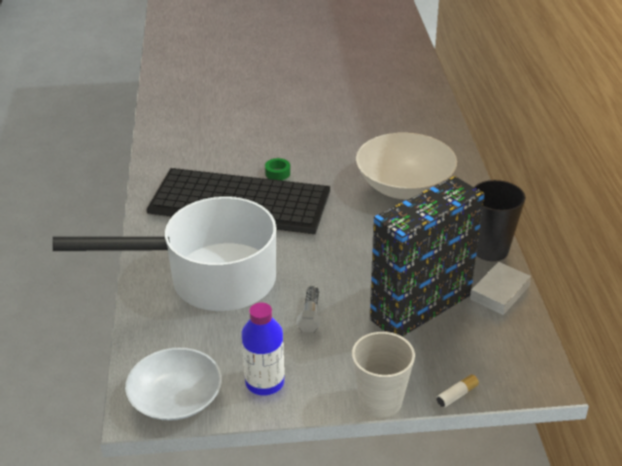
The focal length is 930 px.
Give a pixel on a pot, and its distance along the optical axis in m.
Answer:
(207, 243), 1.550 m

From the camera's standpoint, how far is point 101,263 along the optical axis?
8.296 ft

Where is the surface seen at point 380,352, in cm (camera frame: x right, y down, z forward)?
(9.5, 16.4, 127.6)

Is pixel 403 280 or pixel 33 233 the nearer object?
pixel 403 280

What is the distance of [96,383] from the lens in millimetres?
2183

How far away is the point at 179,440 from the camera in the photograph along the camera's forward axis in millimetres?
1244

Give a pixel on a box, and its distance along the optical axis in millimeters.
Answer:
[424,255], 1315 millimeters

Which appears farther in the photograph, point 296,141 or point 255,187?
point 296,141

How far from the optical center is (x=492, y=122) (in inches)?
89.32

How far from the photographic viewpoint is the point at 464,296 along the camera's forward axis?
4.737 feet

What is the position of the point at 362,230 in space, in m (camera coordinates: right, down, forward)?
(0.088, -0.004, 1.590)

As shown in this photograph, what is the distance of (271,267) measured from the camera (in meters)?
1.45

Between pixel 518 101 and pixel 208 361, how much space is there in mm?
1053

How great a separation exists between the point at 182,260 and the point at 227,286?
0.258 ft

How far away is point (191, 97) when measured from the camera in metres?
1.95

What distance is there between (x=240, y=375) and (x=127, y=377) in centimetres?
15.8

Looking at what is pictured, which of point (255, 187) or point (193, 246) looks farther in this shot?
point (255, 187)

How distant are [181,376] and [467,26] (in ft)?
4.82

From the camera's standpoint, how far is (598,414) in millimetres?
1687
